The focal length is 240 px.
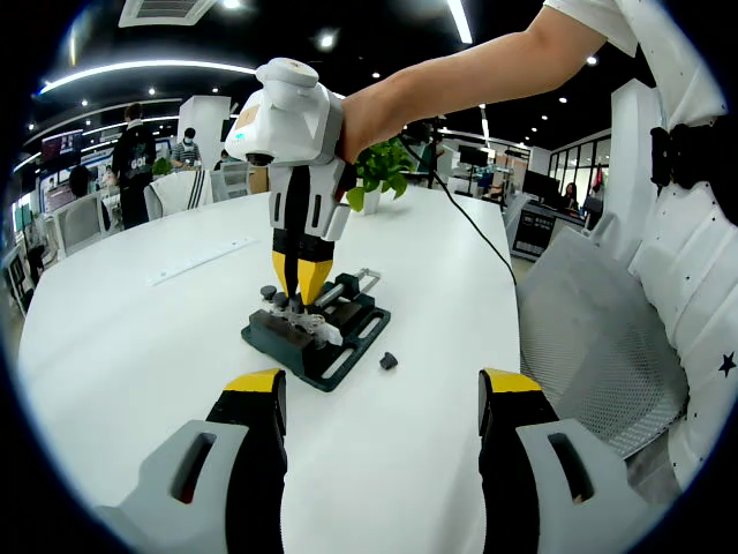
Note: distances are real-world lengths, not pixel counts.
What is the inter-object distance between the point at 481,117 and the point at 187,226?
647.3 centimetres

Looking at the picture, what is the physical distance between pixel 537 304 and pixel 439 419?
0.28m

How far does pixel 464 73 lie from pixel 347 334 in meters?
0.29

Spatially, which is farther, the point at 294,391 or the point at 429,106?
the point at 294,391

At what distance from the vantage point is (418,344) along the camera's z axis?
0.29m

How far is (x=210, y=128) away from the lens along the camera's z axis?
3685 mm

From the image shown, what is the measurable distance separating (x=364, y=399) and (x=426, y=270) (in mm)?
319

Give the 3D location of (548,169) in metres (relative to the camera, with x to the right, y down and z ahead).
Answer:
(4.579, -2.692, 4.981)

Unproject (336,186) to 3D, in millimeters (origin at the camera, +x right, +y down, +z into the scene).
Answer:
(-33, -65, 181)

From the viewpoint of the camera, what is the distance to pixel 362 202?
79.6 centimetres

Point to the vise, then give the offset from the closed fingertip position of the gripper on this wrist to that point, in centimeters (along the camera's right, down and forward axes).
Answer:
(314,335), offset (-6.5, 0.5, 10.9)

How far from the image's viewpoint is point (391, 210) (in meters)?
0.97

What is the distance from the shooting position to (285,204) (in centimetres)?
20.7

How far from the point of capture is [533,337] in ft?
1.00

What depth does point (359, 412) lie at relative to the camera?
0.19 meters

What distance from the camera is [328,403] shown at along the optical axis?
19.8 cm

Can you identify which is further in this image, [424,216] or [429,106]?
[424,216]

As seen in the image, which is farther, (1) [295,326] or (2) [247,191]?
(2) [247,191]
